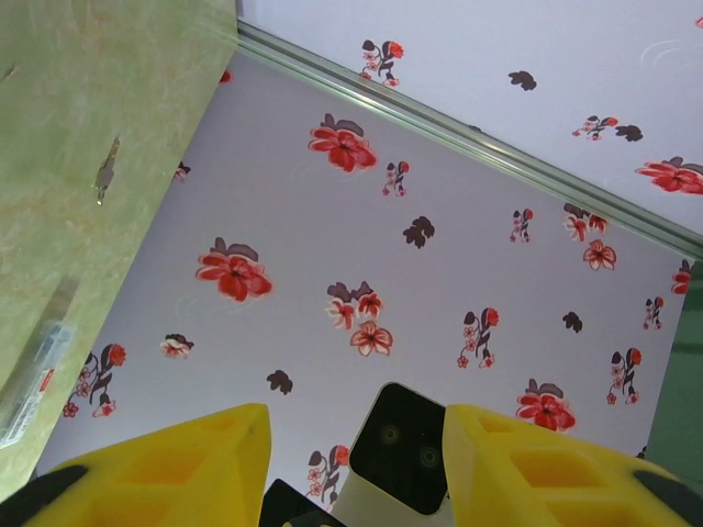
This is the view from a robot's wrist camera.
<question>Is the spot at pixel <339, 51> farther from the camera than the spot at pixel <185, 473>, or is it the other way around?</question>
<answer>the spot at pixel <339, 51></answer>
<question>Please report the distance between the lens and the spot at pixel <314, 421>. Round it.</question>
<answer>27 inches</answer>
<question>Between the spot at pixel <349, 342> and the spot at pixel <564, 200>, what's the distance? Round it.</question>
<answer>19 inches</answer>
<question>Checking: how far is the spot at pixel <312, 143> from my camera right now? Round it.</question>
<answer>28 inches</answer>
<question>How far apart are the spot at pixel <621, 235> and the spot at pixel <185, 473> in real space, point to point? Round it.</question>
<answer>36 inches</answer>
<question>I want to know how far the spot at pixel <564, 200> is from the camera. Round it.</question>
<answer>31 inches</answer>
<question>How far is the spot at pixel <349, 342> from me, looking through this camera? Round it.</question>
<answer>28 inches</answer>
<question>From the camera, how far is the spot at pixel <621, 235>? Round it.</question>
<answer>32 inches</answer>
